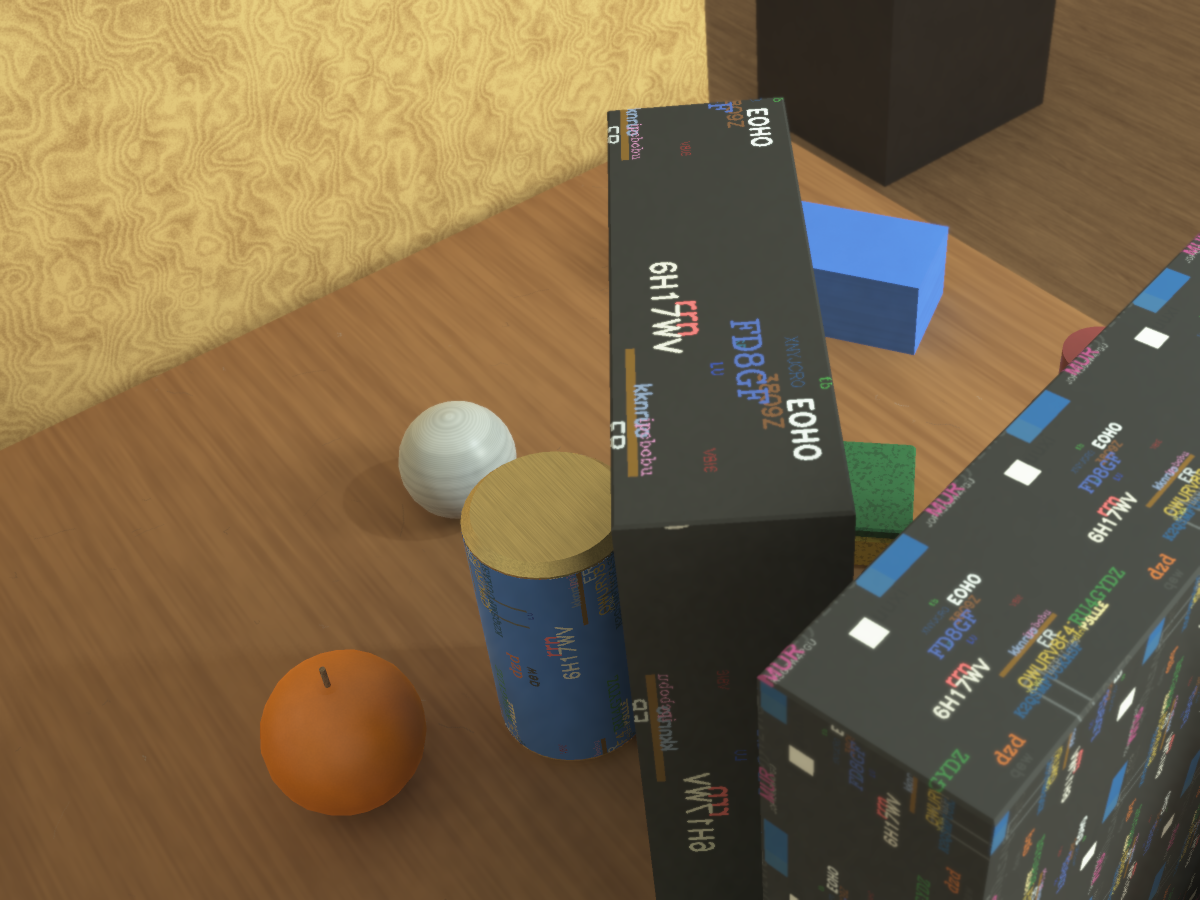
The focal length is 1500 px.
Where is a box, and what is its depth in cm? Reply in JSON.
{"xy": [715, 464], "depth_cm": 36.1}
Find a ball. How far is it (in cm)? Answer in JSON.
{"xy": [452, 454], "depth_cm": 69.6}
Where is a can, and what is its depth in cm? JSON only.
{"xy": [551, 603], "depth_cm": 55.3}
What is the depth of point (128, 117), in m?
0.786
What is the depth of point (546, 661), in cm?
57.7
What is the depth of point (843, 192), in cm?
90.7
